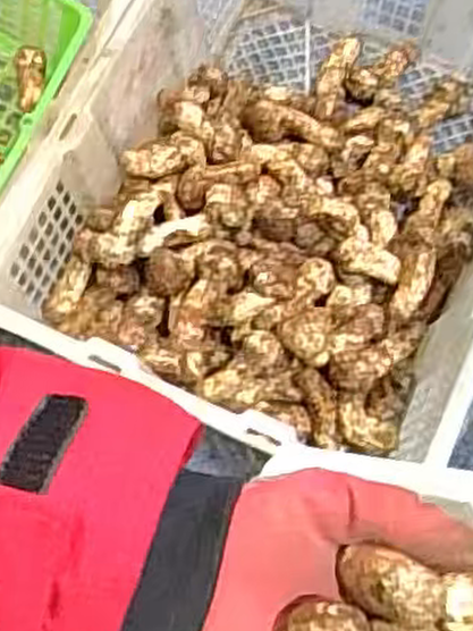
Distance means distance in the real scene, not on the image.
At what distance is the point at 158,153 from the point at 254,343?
18.2 centimetres

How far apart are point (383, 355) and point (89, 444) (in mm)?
440

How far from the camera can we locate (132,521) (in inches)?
11.69

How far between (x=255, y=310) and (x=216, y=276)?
0.144 ft

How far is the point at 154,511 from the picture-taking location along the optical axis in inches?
11.78

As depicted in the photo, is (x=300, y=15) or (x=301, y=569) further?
(x=300, y=15)

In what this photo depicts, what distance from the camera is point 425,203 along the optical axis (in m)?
0.786

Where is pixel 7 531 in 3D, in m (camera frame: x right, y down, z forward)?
(-0.075, 0.071, 0.296)

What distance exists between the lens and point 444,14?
31.06 inches

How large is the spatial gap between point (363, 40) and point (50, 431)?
653 mm

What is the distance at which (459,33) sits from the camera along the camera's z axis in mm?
804

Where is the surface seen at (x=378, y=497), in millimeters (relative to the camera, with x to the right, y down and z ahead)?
(51, 65, 324)

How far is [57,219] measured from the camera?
68.4cm

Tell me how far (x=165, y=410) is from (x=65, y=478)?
5.2 cm

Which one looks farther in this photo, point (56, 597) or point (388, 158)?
point (388, 158)

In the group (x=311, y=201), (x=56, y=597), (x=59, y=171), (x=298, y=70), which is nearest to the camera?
(x=56, y=597)

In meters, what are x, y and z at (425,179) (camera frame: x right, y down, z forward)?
(0.171, -0.123, 0.791)

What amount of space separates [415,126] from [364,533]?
542 millimetres

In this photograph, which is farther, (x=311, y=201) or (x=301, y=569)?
(x=311, y=201)

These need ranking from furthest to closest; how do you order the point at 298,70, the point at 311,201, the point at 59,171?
the point at 298,70 > the point at 311,201 > the point at 59,171

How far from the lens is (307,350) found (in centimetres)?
66.6

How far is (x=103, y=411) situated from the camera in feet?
1.059

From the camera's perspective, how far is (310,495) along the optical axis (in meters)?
0.330
